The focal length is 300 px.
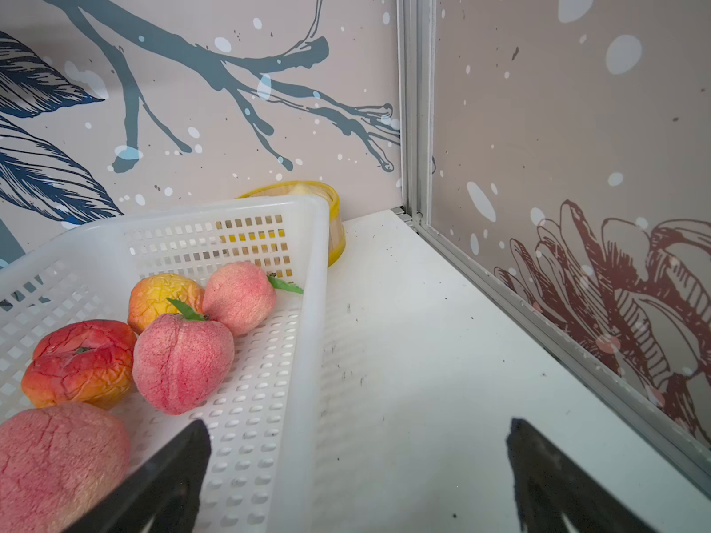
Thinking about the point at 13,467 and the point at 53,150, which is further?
the point at 53,150

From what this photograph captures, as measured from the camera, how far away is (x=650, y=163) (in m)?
0.217

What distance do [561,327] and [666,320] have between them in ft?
0.327

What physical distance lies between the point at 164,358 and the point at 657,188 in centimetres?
37.3

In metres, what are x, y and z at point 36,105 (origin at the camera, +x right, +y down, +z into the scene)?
(-0.380, -0.178, 0.354)

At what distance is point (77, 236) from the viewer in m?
0.290

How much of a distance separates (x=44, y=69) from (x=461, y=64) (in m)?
0.491

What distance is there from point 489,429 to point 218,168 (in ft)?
1.482

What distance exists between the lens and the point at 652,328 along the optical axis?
0.245 meters

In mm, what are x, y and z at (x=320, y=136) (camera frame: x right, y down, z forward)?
(-55, -194, 475)

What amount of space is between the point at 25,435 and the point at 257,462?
0.420 feet

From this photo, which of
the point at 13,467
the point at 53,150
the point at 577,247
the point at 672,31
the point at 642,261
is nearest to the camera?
the point at 13,467

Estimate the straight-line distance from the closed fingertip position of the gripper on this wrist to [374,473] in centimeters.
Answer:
12.2

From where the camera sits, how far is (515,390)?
0.228 meters

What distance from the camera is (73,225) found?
16.33 inches

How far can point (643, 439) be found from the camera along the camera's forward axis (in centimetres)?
19.4

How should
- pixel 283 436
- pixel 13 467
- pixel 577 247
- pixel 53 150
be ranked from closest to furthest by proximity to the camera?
pixel 283 436 → pixel 13 467 → pixel 577 247 → pixel 53 150

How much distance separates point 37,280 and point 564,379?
0.449 meters

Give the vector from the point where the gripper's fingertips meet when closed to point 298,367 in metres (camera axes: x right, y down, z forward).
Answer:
(-0.027, -0.006, 0.044)

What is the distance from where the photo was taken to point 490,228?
0.396 metres

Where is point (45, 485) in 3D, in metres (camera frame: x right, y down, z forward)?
(-0.165, 0.109, 0.161)

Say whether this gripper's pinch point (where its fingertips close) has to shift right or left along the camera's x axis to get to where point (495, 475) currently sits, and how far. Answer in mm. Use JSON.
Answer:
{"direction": "right", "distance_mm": 86}

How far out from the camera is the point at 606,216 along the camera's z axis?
256 millimetres

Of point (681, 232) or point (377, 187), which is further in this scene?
point (377, 187)

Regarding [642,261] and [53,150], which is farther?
[53,150]

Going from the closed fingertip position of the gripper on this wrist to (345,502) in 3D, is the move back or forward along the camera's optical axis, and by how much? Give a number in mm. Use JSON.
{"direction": "forward", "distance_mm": 86}

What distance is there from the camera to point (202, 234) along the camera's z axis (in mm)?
309
